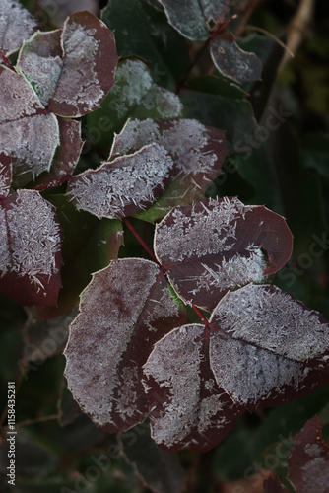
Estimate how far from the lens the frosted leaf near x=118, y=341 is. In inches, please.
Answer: 8.4 in
